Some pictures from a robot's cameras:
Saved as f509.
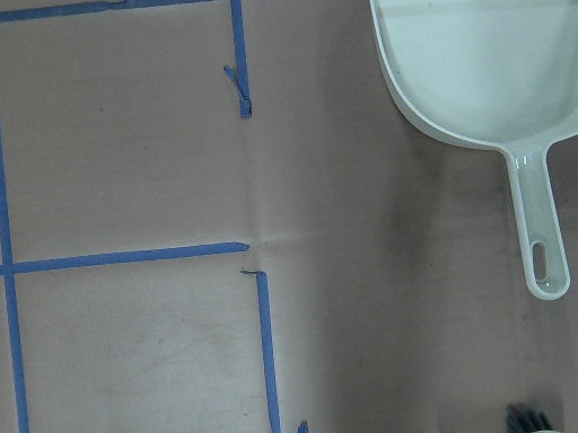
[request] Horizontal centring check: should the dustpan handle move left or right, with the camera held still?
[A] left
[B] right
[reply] [A] left
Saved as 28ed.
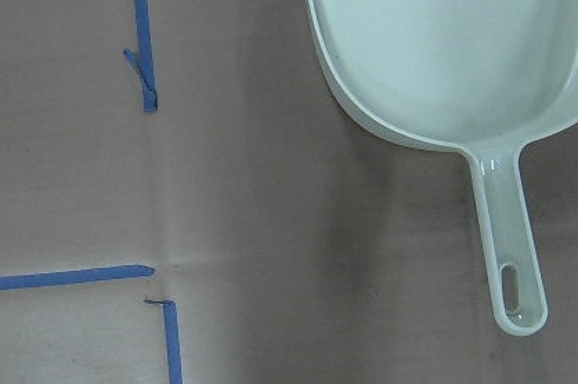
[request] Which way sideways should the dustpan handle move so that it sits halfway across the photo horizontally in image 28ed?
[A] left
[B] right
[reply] [A] left
